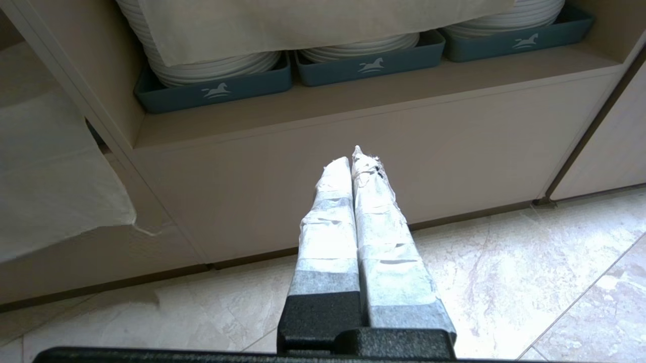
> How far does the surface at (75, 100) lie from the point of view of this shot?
Roughly 16.5 inches from the viewpoint.
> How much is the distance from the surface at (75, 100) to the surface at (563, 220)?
Somewhere around 39.3 inches.
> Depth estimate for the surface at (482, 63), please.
22.2 inches.
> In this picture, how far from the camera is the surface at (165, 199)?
22.5 inches or so.
